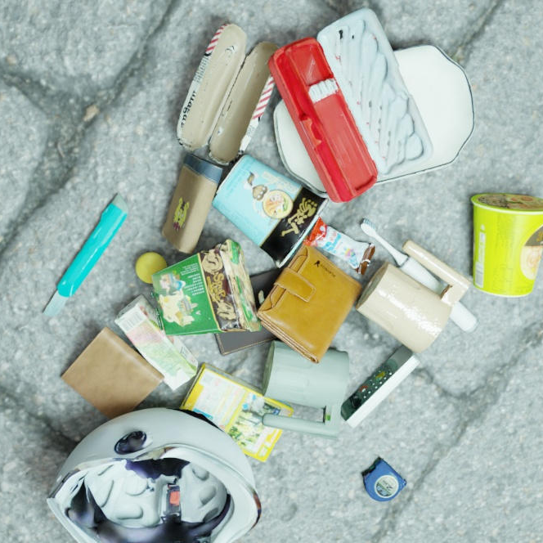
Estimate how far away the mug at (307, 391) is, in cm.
100.0
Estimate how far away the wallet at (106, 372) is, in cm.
97.5
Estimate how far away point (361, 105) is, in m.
0.890
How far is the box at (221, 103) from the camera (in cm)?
92.2
